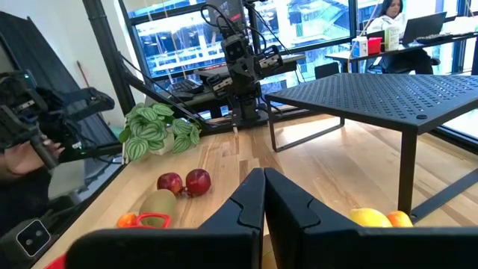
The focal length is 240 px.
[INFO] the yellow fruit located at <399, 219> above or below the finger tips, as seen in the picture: below
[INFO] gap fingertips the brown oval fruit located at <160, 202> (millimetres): 321
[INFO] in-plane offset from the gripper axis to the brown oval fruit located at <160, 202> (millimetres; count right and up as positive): (-144, -178)
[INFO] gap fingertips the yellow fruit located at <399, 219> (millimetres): 248
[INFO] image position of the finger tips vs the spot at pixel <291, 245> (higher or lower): higher
